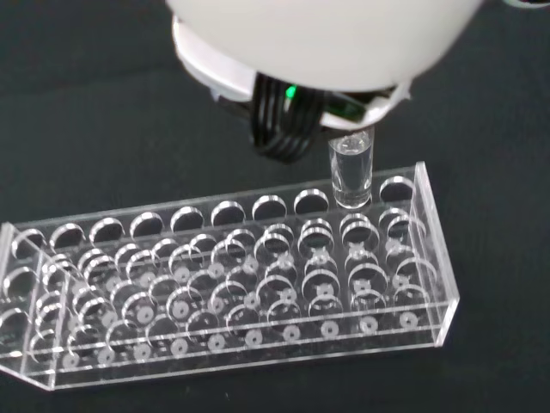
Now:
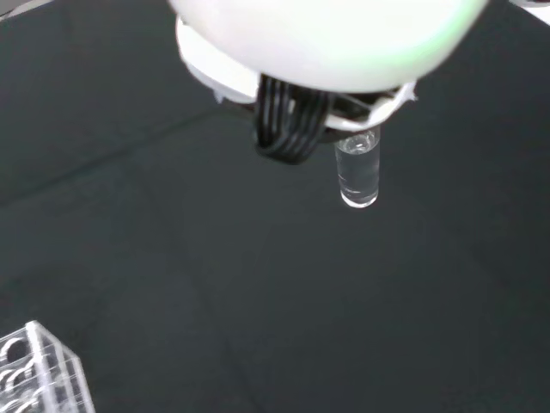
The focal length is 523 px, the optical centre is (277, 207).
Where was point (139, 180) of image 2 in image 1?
[509, 45]
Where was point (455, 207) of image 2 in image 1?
out of view
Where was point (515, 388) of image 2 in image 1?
out of view
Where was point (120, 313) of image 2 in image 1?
[477, 196]
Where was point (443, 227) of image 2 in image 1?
out of view
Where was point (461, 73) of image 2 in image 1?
out of view
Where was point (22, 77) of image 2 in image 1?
out of view
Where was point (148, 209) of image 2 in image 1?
[519, 82]
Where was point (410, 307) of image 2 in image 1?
out of view
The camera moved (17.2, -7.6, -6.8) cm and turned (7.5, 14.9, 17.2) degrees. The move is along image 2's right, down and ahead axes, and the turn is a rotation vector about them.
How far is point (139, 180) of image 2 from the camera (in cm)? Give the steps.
Same point in image 1: (509, 45)
Lens distortion: small
With the camera's turn undone = (509, 45) rotated by (-7.5, -14.9, -17.2) degrees = (315, 89)
Shift in x = 315 - 139 = 176 px
Pixels from centre = 315 - 277 = 38 px
Depth = (focal length × move right - pixels from centre × move ahead) / shift = (523 × 17.2 - 38 × (-6.8)) / 176 = (8995.6 - (-258.4)) / 176 = 9254 / 176 = 52.6 cm
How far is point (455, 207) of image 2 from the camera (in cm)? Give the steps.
Same point in image 1: out of view, so can't triangulate
Depth by eye ≈ 48.0 cm
